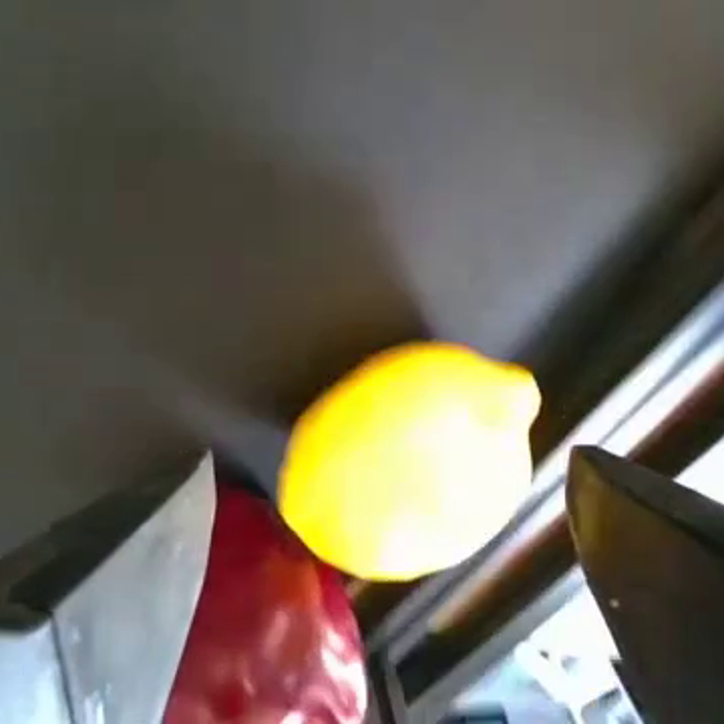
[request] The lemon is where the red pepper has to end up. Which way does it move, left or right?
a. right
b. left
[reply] a.
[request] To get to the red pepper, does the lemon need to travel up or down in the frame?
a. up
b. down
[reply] b.
